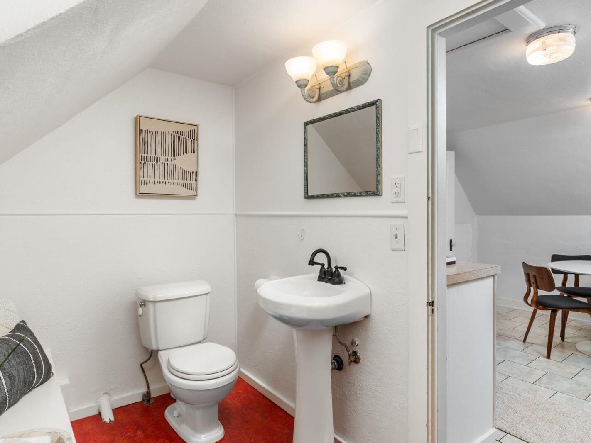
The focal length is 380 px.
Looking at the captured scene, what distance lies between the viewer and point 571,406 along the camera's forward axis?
2.34 metres

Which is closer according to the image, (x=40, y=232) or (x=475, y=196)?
(x=40, y=232)

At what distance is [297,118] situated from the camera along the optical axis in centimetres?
219

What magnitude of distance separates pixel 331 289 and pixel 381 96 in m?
0.93

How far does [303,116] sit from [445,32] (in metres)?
0.88

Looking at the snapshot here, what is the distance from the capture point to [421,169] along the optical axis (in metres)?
1.50

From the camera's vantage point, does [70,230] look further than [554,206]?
No

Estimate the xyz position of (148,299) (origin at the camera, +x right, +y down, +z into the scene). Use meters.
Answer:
(-0.83, 0.44, 2.16)

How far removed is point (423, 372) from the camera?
152 centimetres

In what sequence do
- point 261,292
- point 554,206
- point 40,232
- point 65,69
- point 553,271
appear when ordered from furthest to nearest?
point 554,206
point 553,271
point 40,232
point 261,292
point 65,69

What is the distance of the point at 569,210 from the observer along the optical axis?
4196mm

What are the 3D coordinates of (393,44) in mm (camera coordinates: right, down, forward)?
(422, -764, 1622)

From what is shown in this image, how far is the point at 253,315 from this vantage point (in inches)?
104

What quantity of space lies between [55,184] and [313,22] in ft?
5.50

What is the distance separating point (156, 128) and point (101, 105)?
34 cm

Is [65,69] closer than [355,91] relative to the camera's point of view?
Yes

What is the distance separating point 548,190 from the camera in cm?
413

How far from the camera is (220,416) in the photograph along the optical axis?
2.24 meters

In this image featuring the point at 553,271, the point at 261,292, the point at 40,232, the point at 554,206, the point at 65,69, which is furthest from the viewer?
the point at 554,206

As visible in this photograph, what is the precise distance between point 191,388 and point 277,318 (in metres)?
0.63

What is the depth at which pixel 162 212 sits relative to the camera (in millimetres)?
2501

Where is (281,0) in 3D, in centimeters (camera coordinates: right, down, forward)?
(-6, -98, 165)

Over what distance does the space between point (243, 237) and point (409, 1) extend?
5.80ft
